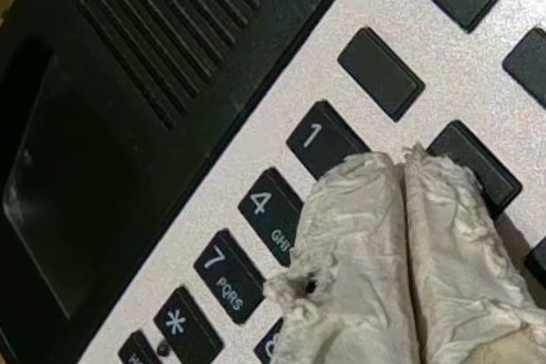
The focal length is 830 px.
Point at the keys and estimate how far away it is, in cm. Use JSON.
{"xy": [222, 278], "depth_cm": 15.6}
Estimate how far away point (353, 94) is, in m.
0.137
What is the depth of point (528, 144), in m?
0.120
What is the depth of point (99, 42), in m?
0.174
